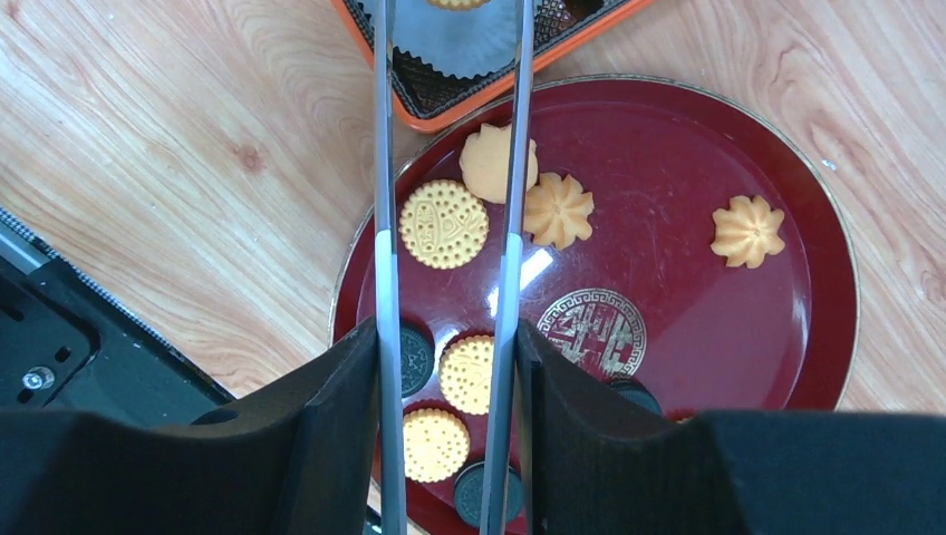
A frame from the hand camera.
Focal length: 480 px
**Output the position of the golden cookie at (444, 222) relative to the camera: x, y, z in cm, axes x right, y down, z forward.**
(-1.3, -2.3, 26.0)

